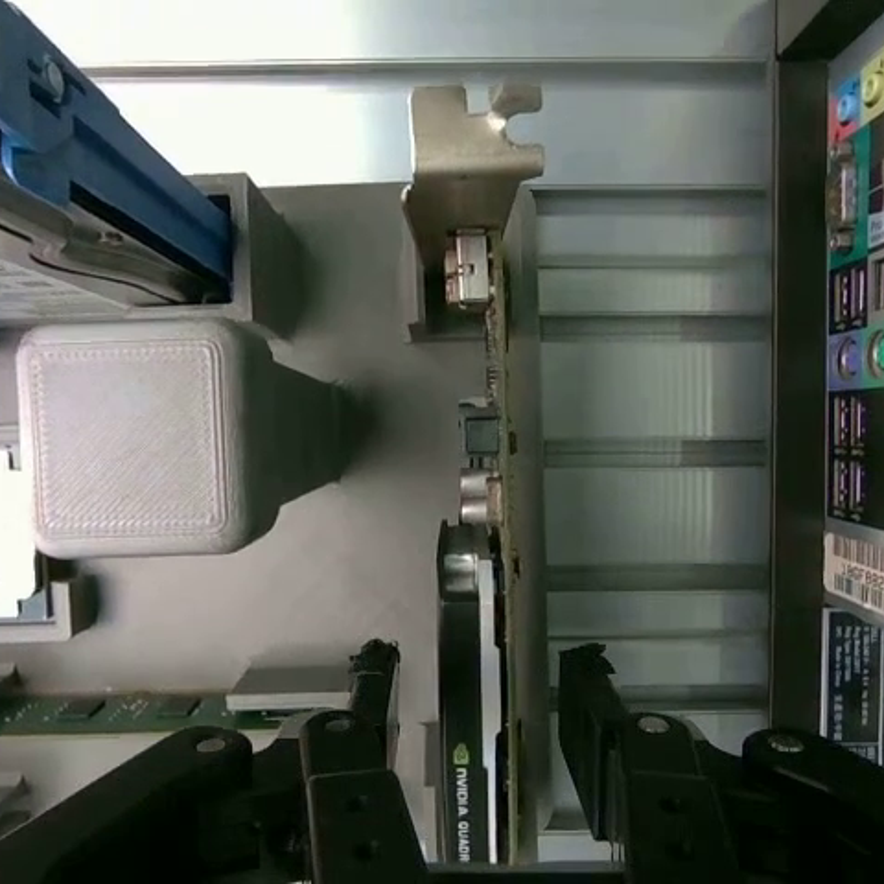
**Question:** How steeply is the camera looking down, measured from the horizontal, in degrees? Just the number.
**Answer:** 89

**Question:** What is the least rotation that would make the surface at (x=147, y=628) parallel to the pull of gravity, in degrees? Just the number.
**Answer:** 90

